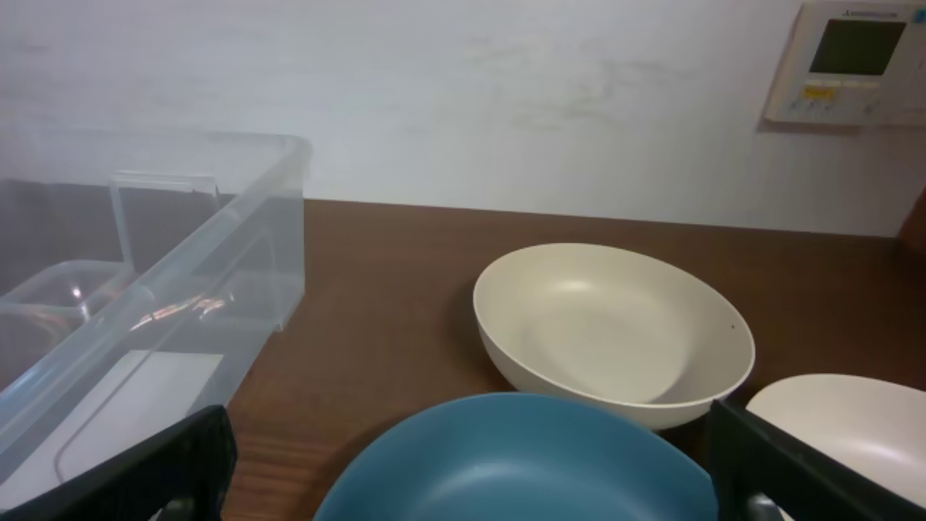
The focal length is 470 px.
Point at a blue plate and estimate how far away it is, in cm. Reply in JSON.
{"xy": [507, 456], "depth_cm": 26.8}
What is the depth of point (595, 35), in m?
0.521
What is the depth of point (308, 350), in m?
0.367
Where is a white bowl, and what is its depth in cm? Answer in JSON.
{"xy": [612, 333], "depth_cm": 40.1}
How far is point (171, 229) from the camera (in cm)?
42.1
